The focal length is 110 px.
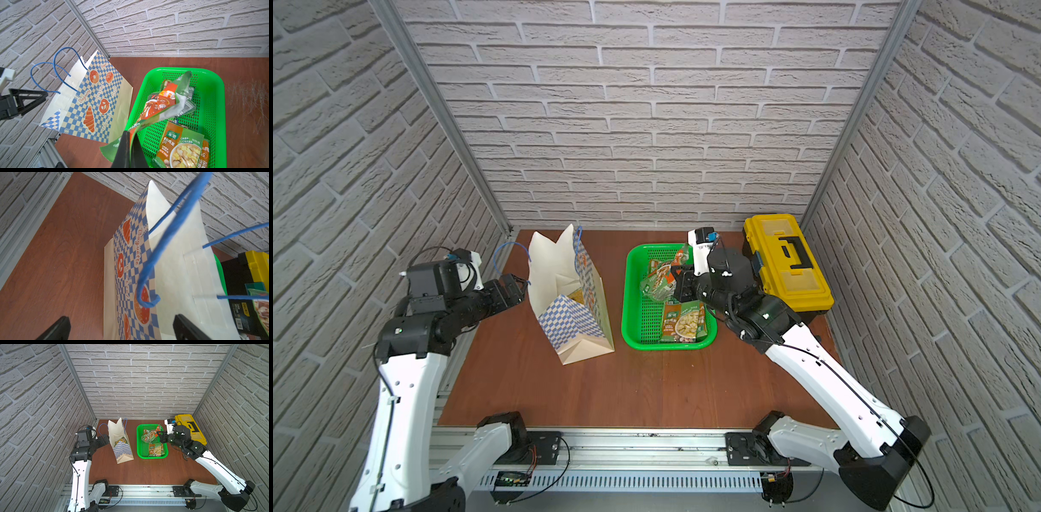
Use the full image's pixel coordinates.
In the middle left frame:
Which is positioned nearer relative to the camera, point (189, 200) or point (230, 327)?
point (189, 200)

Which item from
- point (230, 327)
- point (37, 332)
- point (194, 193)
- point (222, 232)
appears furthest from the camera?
point (222, 232)

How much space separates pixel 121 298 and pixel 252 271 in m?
0.635

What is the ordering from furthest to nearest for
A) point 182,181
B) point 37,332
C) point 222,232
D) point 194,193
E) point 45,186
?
point 222,232 > point 182,181 > point 45,186 > point 37,332 > point 194,193

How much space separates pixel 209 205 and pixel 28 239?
2.422ft

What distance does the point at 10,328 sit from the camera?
22.8 centimetres

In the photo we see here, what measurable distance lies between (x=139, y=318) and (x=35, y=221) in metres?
0.425

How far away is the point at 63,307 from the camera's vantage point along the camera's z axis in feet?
0.944

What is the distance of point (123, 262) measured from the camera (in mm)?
220

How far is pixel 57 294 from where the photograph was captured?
0.289m

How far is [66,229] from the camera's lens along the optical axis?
35.5 cm

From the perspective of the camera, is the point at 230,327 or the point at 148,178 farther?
the point at 148,178

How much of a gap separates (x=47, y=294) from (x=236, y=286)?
2.574 feet

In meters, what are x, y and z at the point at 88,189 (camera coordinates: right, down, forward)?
(-0.196, -0.263, 0.445)

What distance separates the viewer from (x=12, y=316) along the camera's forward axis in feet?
0.771

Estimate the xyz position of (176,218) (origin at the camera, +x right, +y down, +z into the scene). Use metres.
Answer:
(0.032, -0.027, 0.090)

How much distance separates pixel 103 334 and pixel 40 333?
159 mm

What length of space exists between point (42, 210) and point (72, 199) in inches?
4.23

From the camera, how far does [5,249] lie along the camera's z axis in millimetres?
280

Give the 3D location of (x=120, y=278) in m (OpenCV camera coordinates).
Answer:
(-0.032, 0.044, 0.232)

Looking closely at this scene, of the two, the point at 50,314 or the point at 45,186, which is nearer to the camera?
the point at 50,314

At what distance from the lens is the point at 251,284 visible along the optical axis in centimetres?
54.2

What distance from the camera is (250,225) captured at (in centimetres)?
61.5
